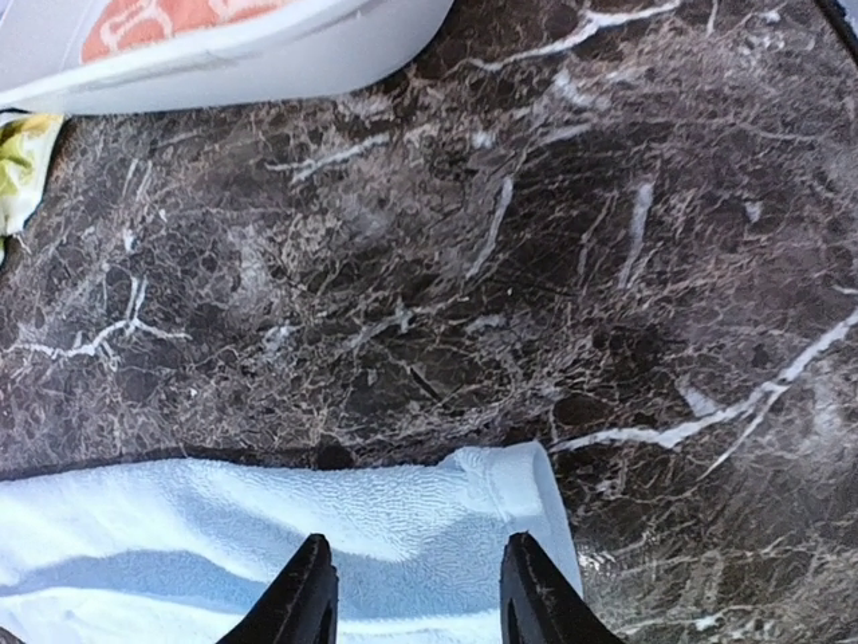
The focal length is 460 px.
Q: Tell me whether the jaws would still fall short of the white tub at (314, 47) once pushed 5 cm along their axis. Answer in JSON.
A: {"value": true}
Q: Tell me whether the jaws would still fall short of the orange patterned towel at (129, 23) once pushed 20 cm along their axis. Answer in JSON.
A: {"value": false}
Q: Could you tell me how far to the left or right the orange patterned towel at (129, 23) is from the fingers (cm)? Answer in JSON. Count right as positive.
A: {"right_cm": -11.8}
Q: What planar nudge makes the fingers point straight at the white tub at (314, 47) (cm)? Answer in JSON. Use signs: + is right and up.
A: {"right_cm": -3.3, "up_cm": 11.2}
